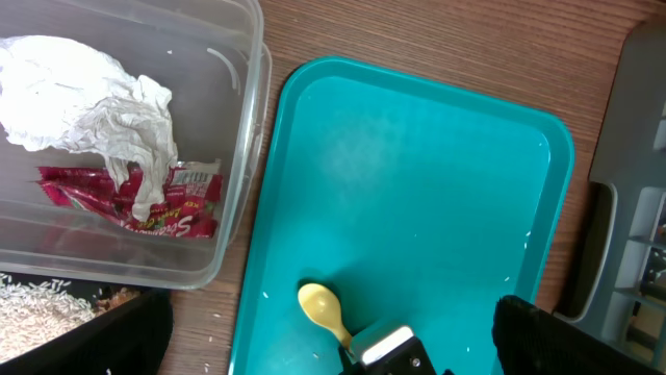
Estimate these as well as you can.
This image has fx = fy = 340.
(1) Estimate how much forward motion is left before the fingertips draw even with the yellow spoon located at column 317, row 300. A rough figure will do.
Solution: Projected onto the approach axis, the distance from the fingertips to the yellow spoon located at column 317, row 300 comes to 17 centimetres.
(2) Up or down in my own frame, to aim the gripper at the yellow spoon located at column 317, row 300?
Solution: To aim directly at the yellow spoon located at column 317, row 300, the end effector must shift, in its own frame, down.
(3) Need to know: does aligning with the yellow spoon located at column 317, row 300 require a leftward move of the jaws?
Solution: Yep
